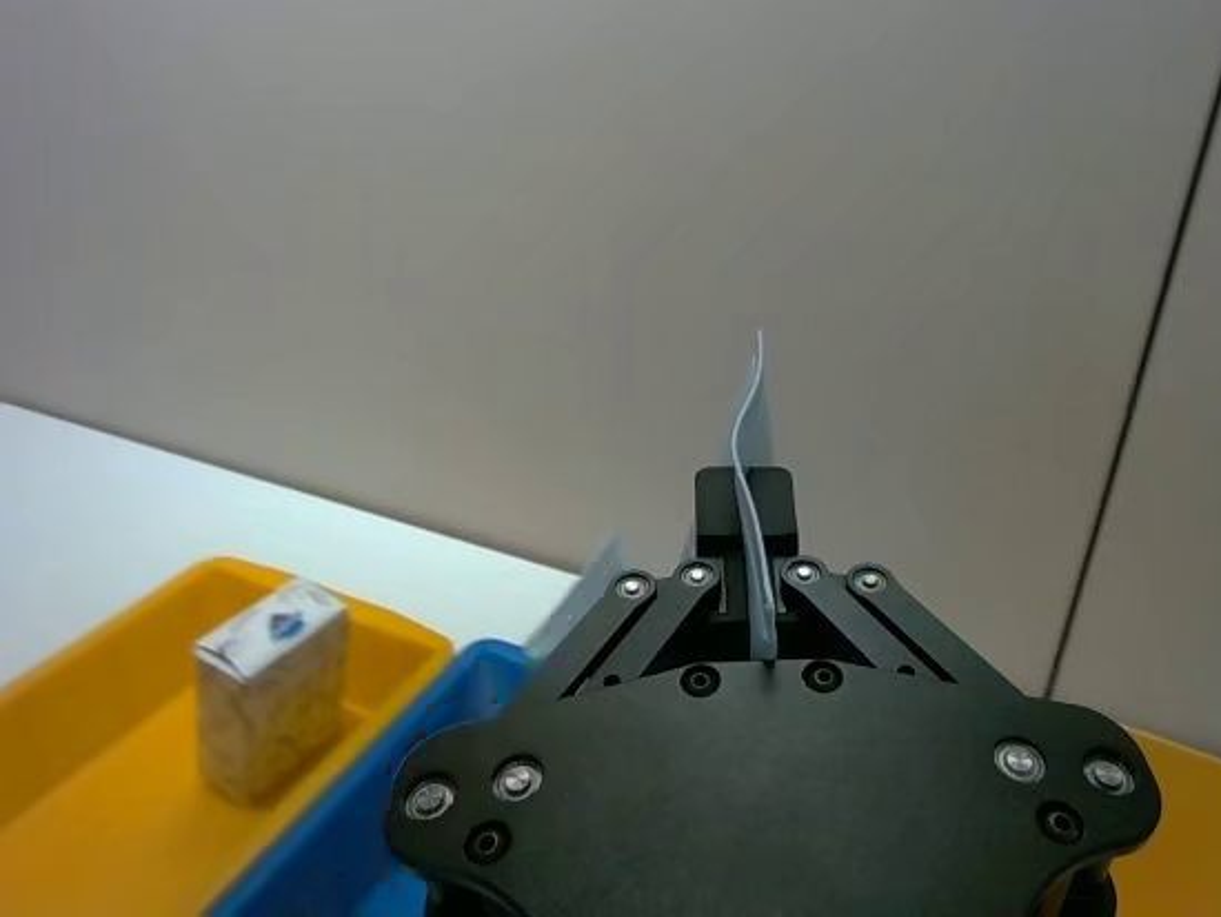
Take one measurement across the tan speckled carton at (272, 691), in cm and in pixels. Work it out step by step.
True span ≈ 7.2 cm
Edges: (196, 691), (342, 691)
Apparent span = 342 - 196 = 146 px
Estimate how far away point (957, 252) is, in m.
0.438
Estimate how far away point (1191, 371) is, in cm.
42.0
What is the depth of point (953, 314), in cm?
45.1
